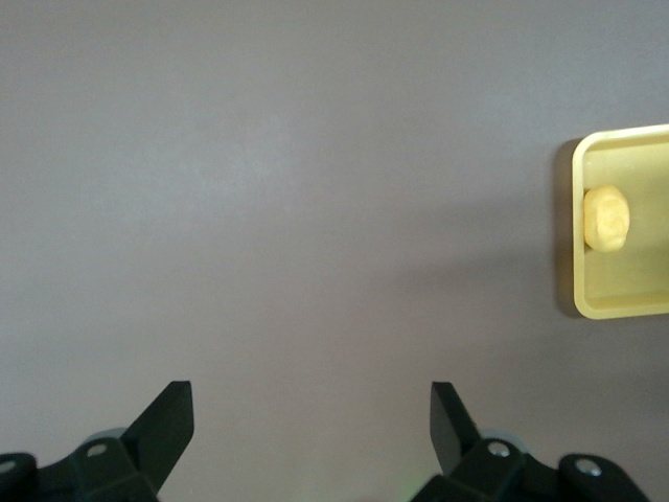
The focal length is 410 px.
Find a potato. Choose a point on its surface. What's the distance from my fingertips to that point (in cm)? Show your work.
Where the fingertips would meet: at (312, 408), depth ~ 16.4 cm
Potato: at (606, 217), depth ~ 53.8 cm
Forward = object depth - fingertip depth = 53.8 - 16.4 = 37.4 cm
Right of the fingertips ~ 37.1 cm
Down from the fingertips ~ -11.4 cm
Total distance = sqrt(forward**2 + right**2 + down**2) = sqrt(37.4**2 + 37.1**2 + (-11.4)**2) = 53.9 cm
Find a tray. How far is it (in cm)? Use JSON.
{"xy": [621, 304], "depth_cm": 58.8}
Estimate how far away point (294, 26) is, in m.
0.558
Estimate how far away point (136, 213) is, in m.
0.611
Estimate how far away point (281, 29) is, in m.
0.560
